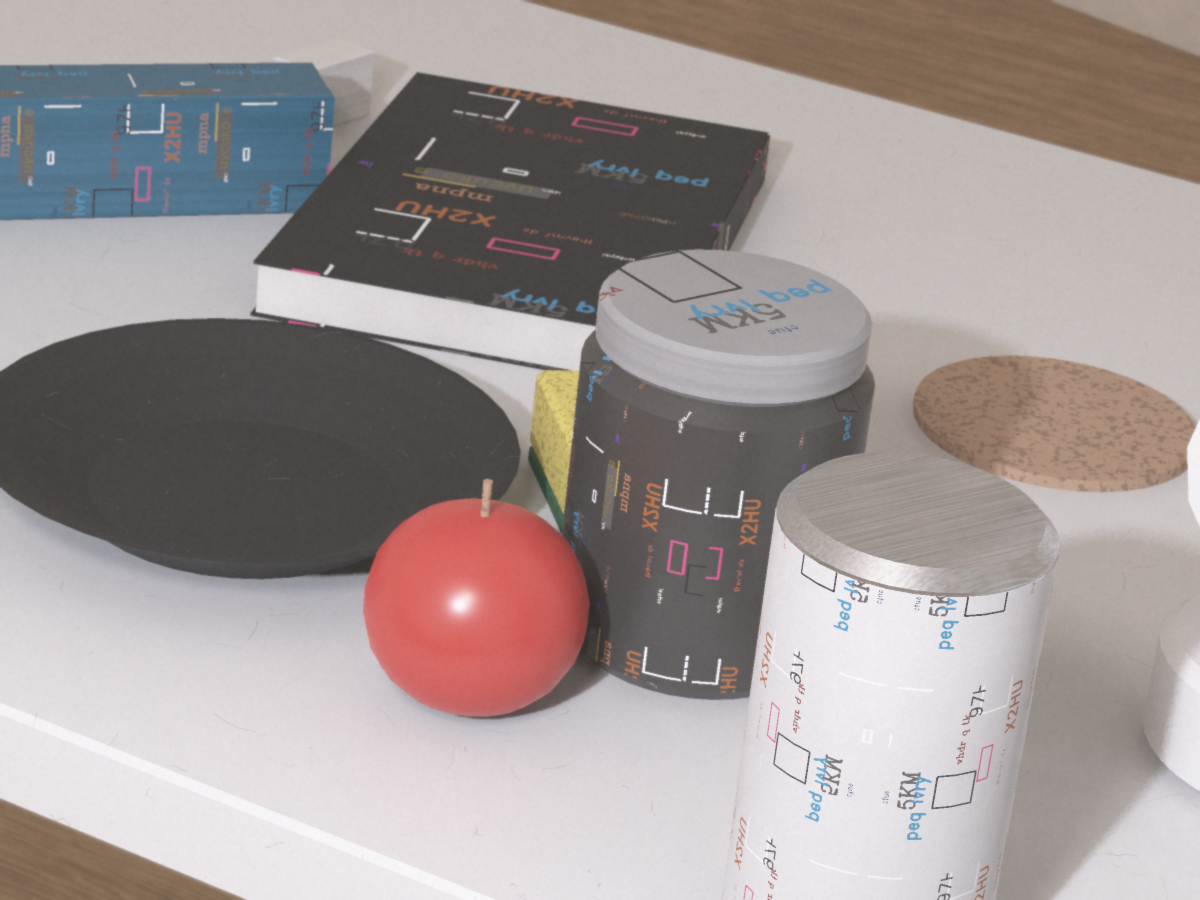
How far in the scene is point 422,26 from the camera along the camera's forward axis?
1.395 m

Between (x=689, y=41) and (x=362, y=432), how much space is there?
3164 millimetres

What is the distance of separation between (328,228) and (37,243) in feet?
0.343

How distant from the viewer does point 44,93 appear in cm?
114.8

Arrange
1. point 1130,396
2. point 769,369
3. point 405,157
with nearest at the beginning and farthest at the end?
point 769,369 < point 1130,396 < point 405,157

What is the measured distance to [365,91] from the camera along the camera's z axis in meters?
1.283

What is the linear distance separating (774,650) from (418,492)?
254mm

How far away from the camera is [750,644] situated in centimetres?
89.4

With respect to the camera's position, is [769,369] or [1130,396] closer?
[769,369]

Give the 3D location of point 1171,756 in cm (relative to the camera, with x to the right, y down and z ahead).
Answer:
(15.6, 8.4, 88.9)

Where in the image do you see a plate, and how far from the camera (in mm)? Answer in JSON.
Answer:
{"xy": [244, 442], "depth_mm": 1012}

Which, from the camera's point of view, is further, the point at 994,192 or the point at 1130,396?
the point at 994,192

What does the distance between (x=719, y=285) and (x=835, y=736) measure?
19.1cm

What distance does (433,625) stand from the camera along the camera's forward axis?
85.5cm

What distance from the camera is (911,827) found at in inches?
29.61

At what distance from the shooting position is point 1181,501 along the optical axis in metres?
1.051

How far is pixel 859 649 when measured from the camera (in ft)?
2.409

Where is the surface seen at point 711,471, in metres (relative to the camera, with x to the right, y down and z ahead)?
(0.030, 0.006, 0.869)

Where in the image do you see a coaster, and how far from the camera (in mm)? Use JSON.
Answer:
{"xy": [1054, 423], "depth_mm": 1085}
